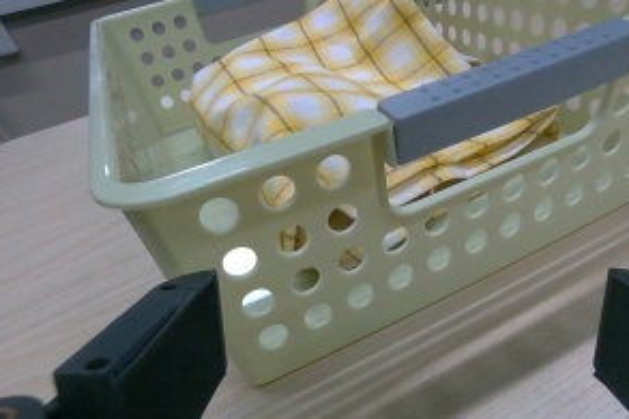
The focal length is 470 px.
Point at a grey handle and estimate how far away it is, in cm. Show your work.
Location: (460, 106)
Endpoints: (507, 57), (527, 114)
Apparent size = √((527 − 507)² + (114 − 57)²) = 60 px
Physical size ≈ 1.5 cm
Depth = focal length × physical size / apparent size = 470 × 1.5 / 60 = 11.8 cm
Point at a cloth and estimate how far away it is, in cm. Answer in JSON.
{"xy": [361, 48], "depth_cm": 29.3}
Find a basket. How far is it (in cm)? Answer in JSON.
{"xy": [308, 299], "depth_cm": 13.9}
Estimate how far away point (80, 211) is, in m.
0.28
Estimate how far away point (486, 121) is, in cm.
11.7
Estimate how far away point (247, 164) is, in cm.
9.8
